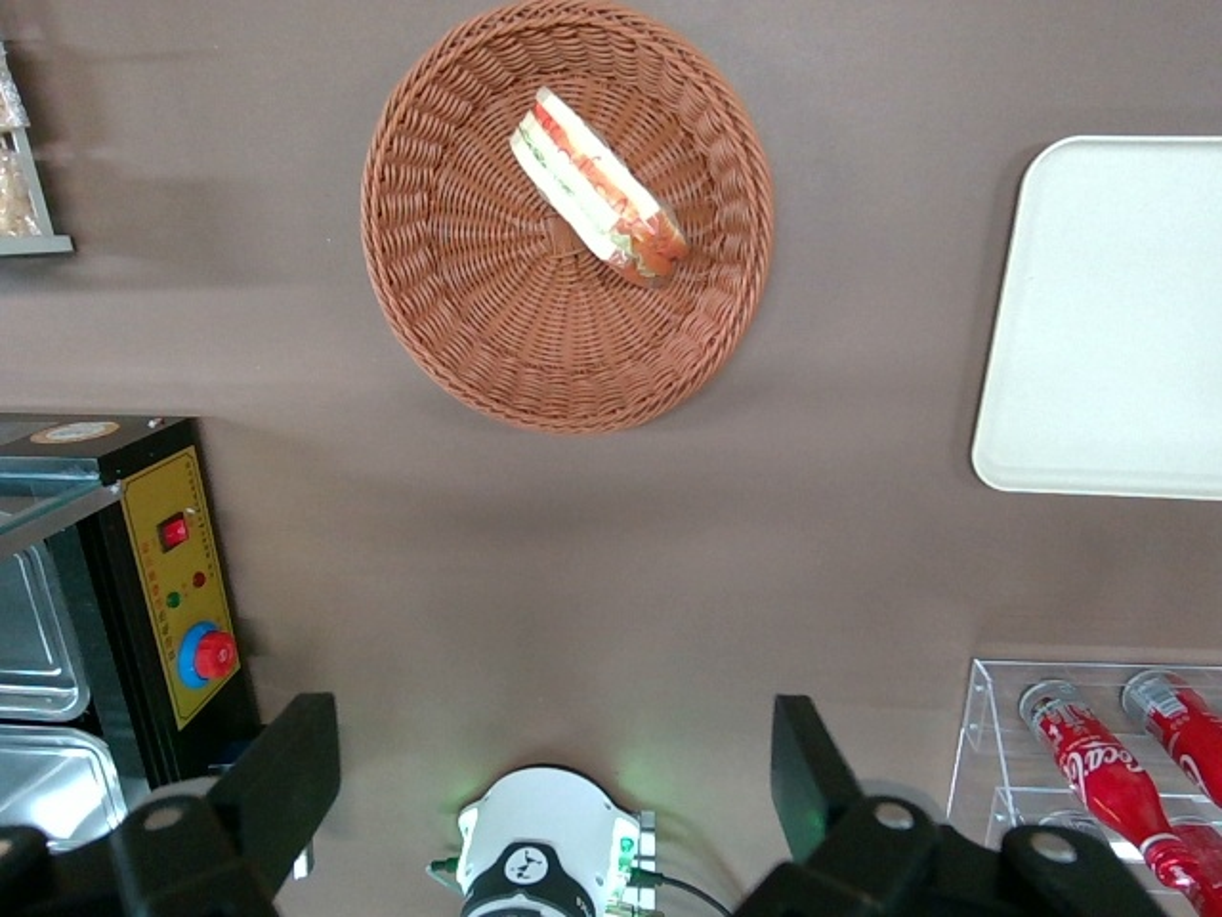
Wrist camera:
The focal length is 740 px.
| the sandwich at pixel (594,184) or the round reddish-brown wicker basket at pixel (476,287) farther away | The round reddish-brown wicker basket |
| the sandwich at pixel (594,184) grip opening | 5 centimeters |
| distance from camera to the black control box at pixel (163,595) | 61 centimeters |
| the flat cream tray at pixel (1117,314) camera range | 55 centimeters |
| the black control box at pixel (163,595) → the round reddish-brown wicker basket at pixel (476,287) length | 37 centimeters |
